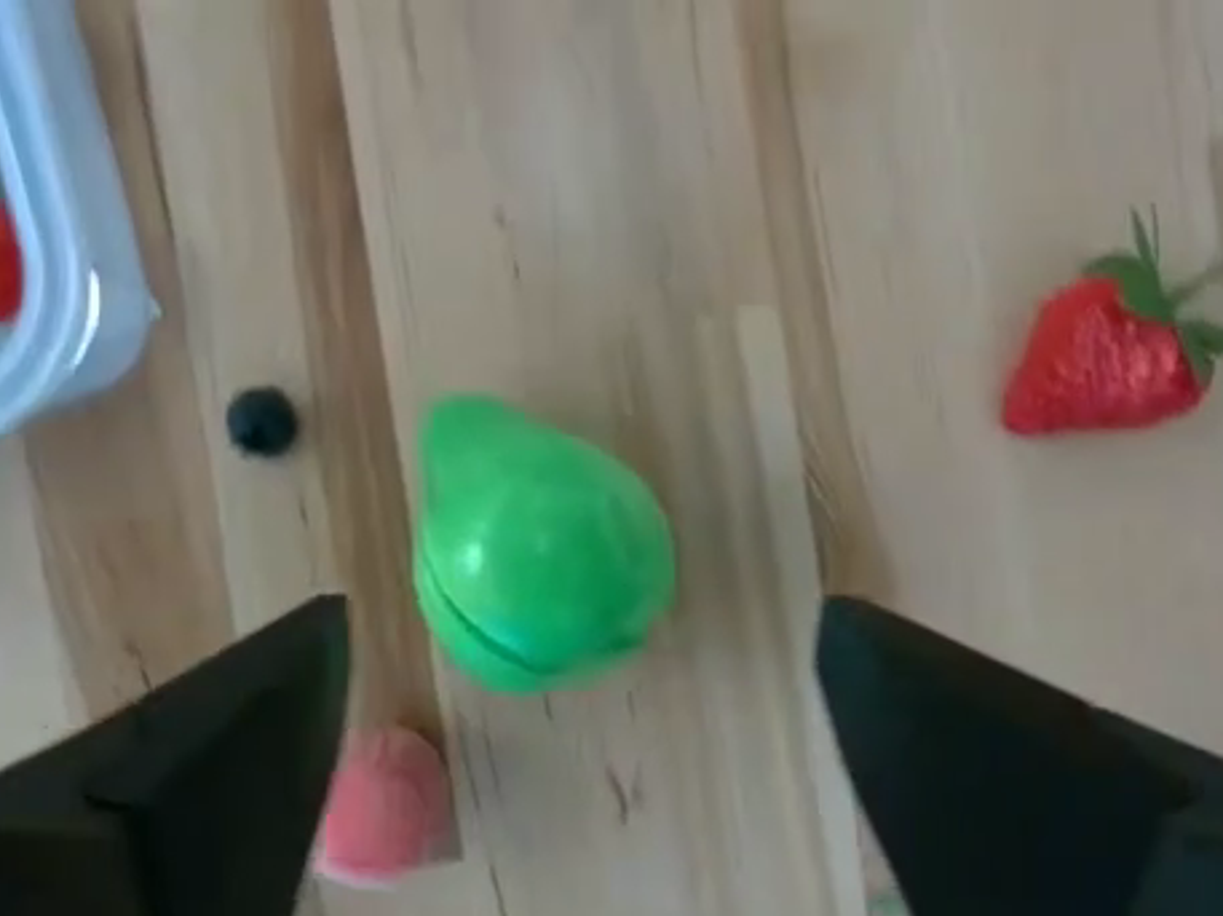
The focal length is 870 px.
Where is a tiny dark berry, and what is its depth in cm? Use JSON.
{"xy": [260, 421], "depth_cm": 19.0}
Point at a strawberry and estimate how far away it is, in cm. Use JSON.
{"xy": [1111, 365], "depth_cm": 16.8}
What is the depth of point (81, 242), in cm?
13.0
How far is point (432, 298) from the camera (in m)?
0.194
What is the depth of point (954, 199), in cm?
18.6
